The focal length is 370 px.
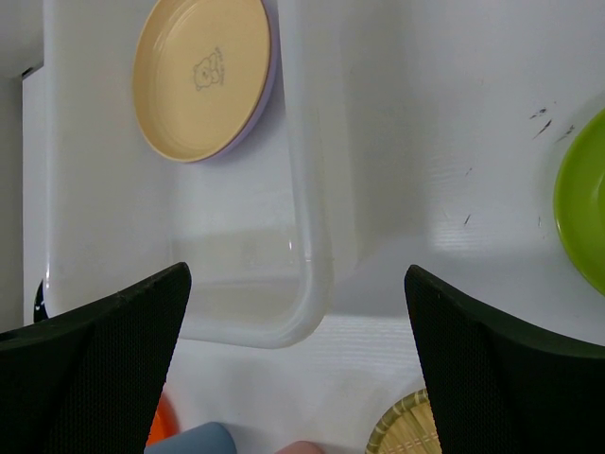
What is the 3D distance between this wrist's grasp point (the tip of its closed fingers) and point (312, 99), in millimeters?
111

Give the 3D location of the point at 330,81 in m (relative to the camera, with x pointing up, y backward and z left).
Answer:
(0.131, -0.342, -0.018)

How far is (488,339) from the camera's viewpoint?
0.08 meters

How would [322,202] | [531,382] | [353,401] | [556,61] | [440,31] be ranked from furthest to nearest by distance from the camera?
[353,401]
[440,31]
[556,61]
[322,202]
[531,382]

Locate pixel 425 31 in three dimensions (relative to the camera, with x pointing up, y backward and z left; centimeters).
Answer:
(15.6, -29.9, -9.3)

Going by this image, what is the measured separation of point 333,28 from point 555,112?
0.20m

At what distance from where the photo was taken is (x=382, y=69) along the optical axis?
0.32 metres

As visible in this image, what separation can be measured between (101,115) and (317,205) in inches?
12.77

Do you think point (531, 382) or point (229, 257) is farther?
point (229, 257)

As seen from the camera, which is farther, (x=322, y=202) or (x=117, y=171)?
(x=117, y=171)

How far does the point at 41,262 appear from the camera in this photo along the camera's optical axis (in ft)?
2.06

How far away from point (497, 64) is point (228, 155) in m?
0.27

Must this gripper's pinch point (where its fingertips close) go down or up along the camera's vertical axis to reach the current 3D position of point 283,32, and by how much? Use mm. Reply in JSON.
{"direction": "up", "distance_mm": 133}

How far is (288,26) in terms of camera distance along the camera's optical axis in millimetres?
216

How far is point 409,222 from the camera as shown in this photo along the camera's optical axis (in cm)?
29.9

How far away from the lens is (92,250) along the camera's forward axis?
1.239 feet

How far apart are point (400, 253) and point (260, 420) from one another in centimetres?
22.3

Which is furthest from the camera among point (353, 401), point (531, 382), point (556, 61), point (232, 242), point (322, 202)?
point (232, 242)

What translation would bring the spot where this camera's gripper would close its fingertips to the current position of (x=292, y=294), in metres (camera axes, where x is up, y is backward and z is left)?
(-0.046, -0.193, 0.011)

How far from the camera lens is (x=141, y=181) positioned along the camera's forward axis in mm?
430

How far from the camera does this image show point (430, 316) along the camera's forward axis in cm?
11.6

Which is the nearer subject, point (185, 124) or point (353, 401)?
point (353, 401)

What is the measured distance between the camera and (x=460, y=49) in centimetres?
28.4

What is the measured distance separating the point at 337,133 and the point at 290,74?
0.415ft

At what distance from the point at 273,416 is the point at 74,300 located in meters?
0.22

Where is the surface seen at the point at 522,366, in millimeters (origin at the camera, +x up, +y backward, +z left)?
(-25, -65, -38)

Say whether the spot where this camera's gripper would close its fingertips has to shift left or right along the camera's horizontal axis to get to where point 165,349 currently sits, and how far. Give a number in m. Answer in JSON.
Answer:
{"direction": "left", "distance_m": 0.043}
